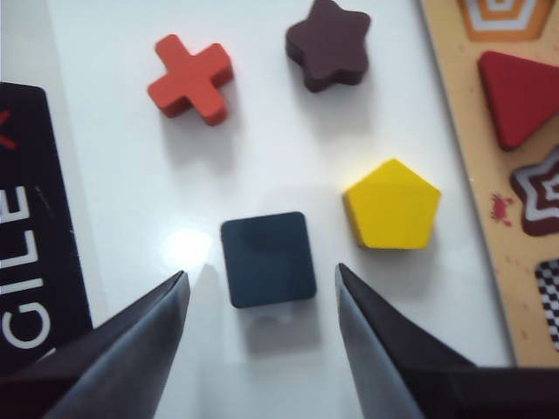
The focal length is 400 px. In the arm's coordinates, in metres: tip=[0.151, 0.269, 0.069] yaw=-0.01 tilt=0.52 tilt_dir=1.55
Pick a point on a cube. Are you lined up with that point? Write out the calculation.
Cube: at (268, 258)
Spot straight below the gripper: (260, 276)
Offset right in the picture ≈ 0.002 m
Offset up in the picture ≈ 0.007 m
Picture right, in the arm's axes = (cos(yaw), sin(yaw)) = (cos(-0.01), sin(-0.01)) = (1.000, -0.010)
Picture up, in the arm's axes = (-sin(yaw), cos(yaw)) = (0.010, 1.000)
Move = offset right · picture right + offset up · picture up = 0.002 · (1.000, -0.010) + 0.007 · (0.010, 1.000) = (0.002, 0.007) m
Target = tip + move = (0.151, 0.269) + (0.002, 0.007) = (0.153, 0.276) m
Distance to move = √(0.002² + 0.007²) = 0.007 m
Lined up (within 0.02 m)? 0.007 < 0.02, so yes
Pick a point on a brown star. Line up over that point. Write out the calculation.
Brown star: at (329, 44)
Spot straight below the gripper: (260, 276)
Offset right in the picture ≈ 0.019 m
Offset up in the picture ≈ 0.089 m
Picture right, in the arm's axes = (cos(yaw), sin(yaw)) = (cos(-0.01), sin(-0.01)) = (1.000, -0.010)
Picture up, in the arm's axes = (-sin(yaw), cos(yaw)) = (0.010, 1.000)
Move = offset right · picture right + offset up · picture up = 0.019 · (1.000, -0.010) + 0.089 · (0.010, 1.000) = (0.020, 0.089) m
Target = tip + move = (0.151, 0.269) + (0.020, 0.089) = (0.171, 0.358) m
Distance to move = √(0.020² + 0.089²) = 0.091 m
Lined up before the move (within 0.02 m)? 0.091 ≥ 0.02, so no
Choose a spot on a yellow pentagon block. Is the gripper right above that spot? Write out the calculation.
Yellow pentagon block: at (390, 205)
Spot straight below the gripper: (260, 276)
Offset right in the picture ≈ 0.046 m
Offset up in the picture ≈ 0.029 m
Picture right, in the arm's axes = (cos(yaw), sin(yaw)) = (cos(-0.01), sin(-0.01)) = (1.000, -0.010)
Picture up, in the arm's axes = (-sin(yaw), cos(yaw)) = (0.010, 1.000)
Move = offset right · picture right + offset up · picture up = 0.046 · (1.000, -0.010) + 0.029 · (0.010, 1.000) = (0.046, 0.029) m
Target = tip + move = (0.151, 0.269) + (0.046, 0.029) = (0.197, 0.298) m
Distance to move = √(0.046² + 0.029²) = 0.054 m
Lined up (within 0.02 m)? 0.054 ≥ 0.02, so no
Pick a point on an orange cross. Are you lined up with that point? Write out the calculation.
Orange cross: at (191, 78)
Spot straight below the gripper: (260, 276)
Offset right in the picture ≈ -0.032 m
Offset up in the picture ≈ 0.072 m
Picture right, in the arm's axes = (cos(yaw), sin(yaw)) = (cos(-0.01), sin(-0.01)) = (1.000, -0.010)
Picture up, in the arm's axes = (-sin(yaw), cos(yaw)) = (0.010, 1.000)
Move = offset right · picture right + offset up · picture up = -0.032 · (1.000, -0.010) + 0.072 · (0.010, 1.000) = (-0.031, 0.072) m
Target = tip + move = (0.151, 0.269) + (-0.031, 0.072) = (0.120, 0.341) m
Distance to move = √((-0.031)² + 0.072²) = 0.078 m
Lined up (within 0.02 m)? 0.078 ≥ 0.02, so no
